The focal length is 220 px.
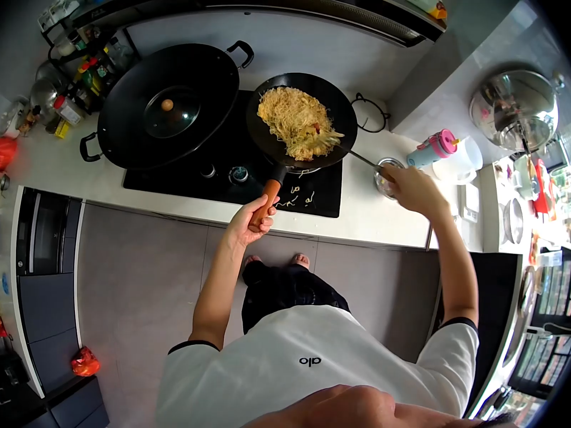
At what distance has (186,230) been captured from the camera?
1.104m

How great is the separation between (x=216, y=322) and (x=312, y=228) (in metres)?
0.396

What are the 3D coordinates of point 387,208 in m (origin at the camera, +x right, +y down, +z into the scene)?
(0.364, -0.019, 0.723)

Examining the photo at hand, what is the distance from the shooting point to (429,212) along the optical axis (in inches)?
11.66

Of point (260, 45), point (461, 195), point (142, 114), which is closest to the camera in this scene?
point (142, 114)

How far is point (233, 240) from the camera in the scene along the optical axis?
1.421 feet

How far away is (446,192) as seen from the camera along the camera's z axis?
0.838m

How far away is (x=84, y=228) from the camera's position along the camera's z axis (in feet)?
3.777

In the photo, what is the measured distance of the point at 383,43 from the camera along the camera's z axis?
661mm

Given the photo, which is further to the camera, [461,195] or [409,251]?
[409,251]

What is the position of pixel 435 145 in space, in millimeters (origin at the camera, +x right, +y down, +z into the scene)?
(508, -224, 583)

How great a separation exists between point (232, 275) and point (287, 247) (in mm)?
999

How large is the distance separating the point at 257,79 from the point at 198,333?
79.3 centimetres

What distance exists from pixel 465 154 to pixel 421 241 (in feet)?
1.234

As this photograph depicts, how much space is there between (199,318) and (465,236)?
1287mm

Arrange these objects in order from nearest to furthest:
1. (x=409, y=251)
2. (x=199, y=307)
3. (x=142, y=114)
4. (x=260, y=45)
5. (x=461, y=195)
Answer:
1. (x=199, y=307)
2. (x=142, y=114)
3. (x=260, y=45)
4. (x=461, y=195)
5. (x=409, y=251)

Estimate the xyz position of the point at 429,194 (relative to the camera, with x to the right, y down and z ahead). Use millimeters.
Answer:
(232, -31, 298)

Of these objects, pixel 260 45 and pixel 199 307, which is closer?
pixel 199 307

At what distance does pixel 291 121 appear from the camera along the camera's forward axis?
60.5 cm

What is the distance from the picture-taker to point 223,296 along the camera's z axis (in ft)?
1.338

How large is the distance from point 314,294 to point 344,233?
23.4cm

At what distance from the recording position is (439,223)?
0.284 metres
